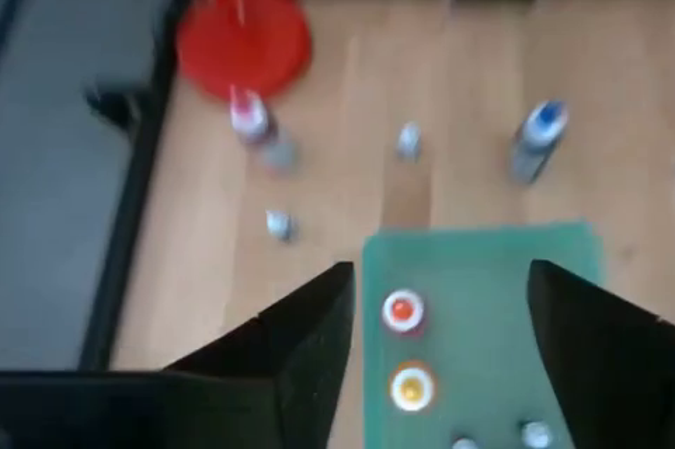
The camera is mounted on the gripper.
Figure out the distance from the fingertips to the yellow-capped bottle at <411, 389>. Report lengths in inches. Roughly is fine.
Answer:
I'd put it at 12 in.
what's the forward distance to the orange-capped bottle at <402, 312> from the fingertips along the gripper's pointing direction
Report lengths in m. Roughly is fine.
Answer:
Still 0.22 m.
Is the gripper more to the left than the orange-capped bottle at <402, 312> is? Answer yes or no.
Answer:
No.
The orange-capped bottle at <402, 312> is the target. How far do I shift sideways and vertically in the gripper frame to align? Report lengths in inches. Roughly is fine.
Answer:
The gripper should go 1 in to the left and 6 in down.
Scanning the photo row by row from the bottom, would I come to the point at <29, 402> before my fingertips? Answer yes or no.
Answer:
Yes.
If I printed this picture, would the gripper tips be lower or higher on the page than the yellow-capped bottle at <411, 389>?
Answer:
The gripper tips are higher in the picture.
